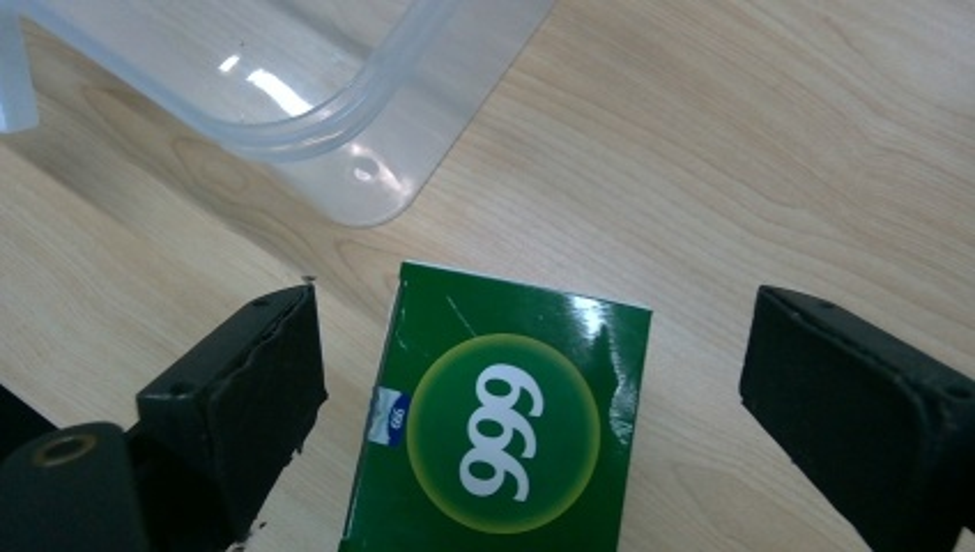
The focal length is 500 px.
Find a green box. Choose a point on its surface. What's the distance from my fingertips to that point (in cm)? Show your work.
Where the fingertips would meet: pixel (526, 304), depth ≈ 11.2 cm
Green box: pixel (500, 442), depth ≈ 13.8 cm
Ahead = object depth - fingertip depth = 13.8 - 11.2 = 2.6 cm
Right of the fingertips ≈ -0.5 cm
Down from the fingertips ≈ 4.0 cm
Distance = sqrt(ahead^2 + right^2 + down^2) = sqrt(2.6^2 + (-0.5)^2 + 4.0^2) = 4.8 cm
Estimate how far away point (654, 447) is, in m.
0.21
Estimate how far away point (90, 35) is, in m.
0.25
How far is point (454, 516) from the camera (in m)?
0.14
